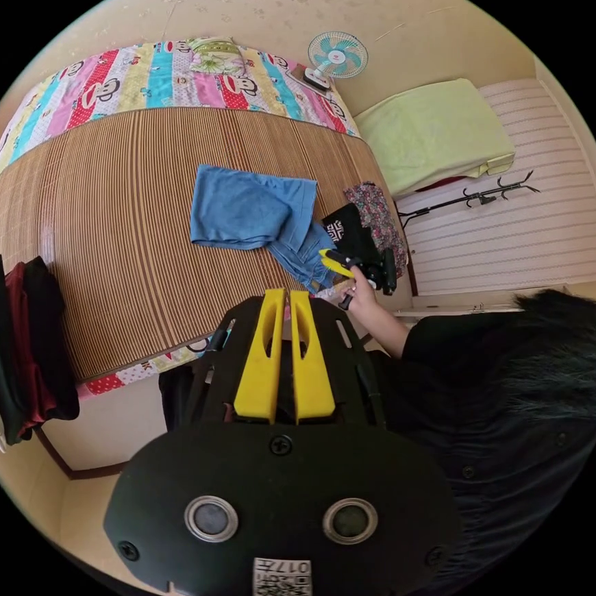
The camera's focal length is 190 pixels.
depth from camera for the spot at pixel 178,257
A rough figure will do. Answer: 45 centimeters
The spot at pixel 220,294 and the spot at pixel 401,172: which one is nearer to the camera? Answer: the spot at pixel 220,294
Quick one: the spot at pixel 409,170 or the mat @ 129,233, which is farther out from the camera? Answer: the spot at pixel 409,170
Does the spot at pixel 302,153 lie beyond 31 centimeters of the camera? Yes or no? Answer: yes
How far is the mat @ 129,233 located from the spot at pixel 402,154? A rough figure will do. Answer: 222 centimeters
Judge whether the spot at pixel 443,307 lies more than 100 centimeters away from the camera. Yes or no? Answer: yes
Give me the depth of the spot at pixel 402,154. A rough figure will do. Answer: 143 centimeters
